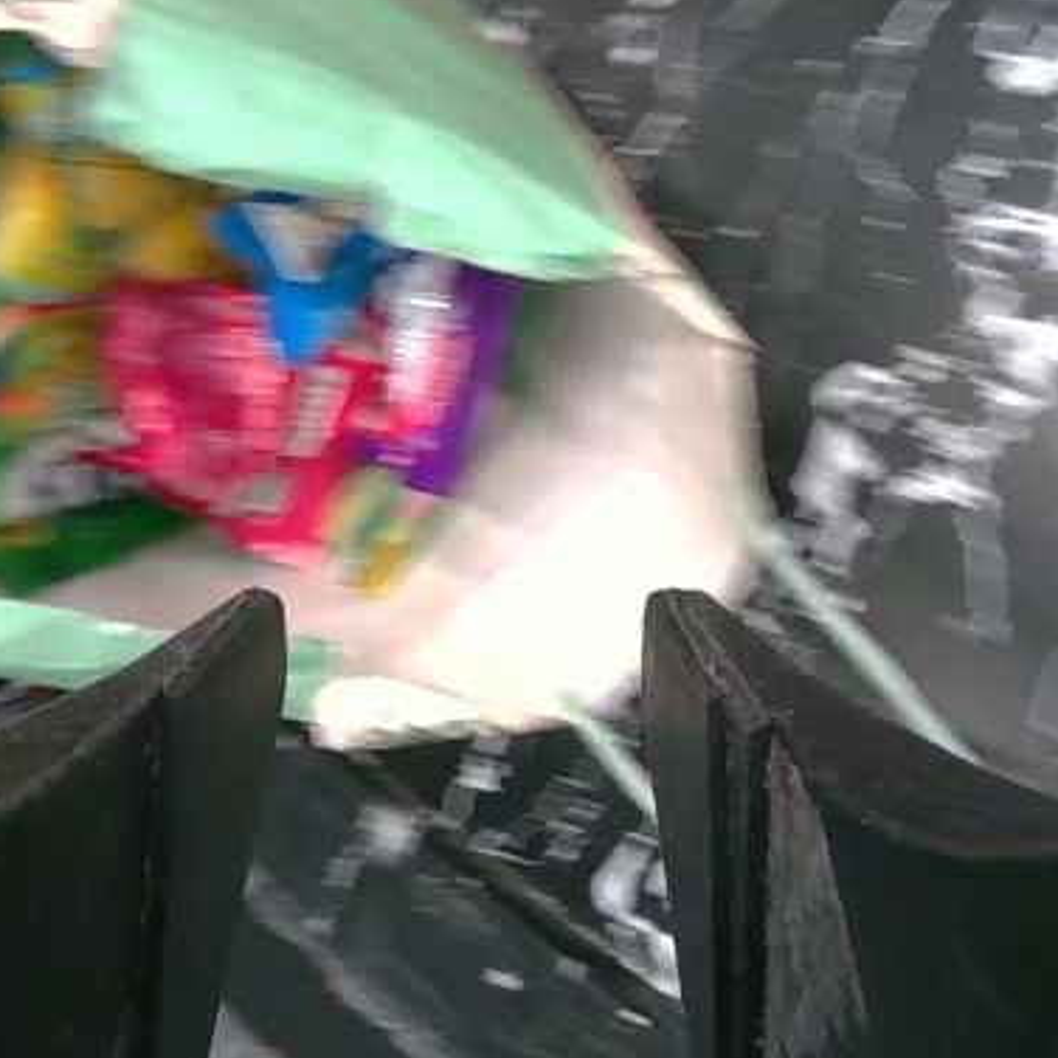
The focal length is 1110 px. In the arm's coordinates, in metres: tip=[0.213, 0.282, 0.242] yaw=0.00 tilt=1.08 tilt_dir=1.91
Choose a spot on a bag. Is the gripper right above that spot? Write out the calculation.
Bag: pixel (370, 80)
Spot straight below the gripper: (867, 601)
Offset right in the image ≈ -0.053 m
Offset up in the image ≈ 0.107 m
Image right, in the arm's axes = (cos(yaw), sin(yaw)) = (cos(0.00), sin(0.00)) = (1.000, 0.000)
Image up, in the arm's axes = (-sin(yaw), cos(yaw)) = (0.000, 1.000)
Move = offset right · image right + offset up · image up = -0.053 · (1.000, 0.000) + 0.107 · (0.000, 1.000) = (-0.053, 0.107) m
Target = tip + move = (0.213, 0.282) + (-0.053, 0.107) = (0.160, 0.389) m
Length of the move = √((-0.053)² + 0.107²) = 0.119 m
Lined up (within 0.02 m)? 0.119 ≥ 0.02, so no
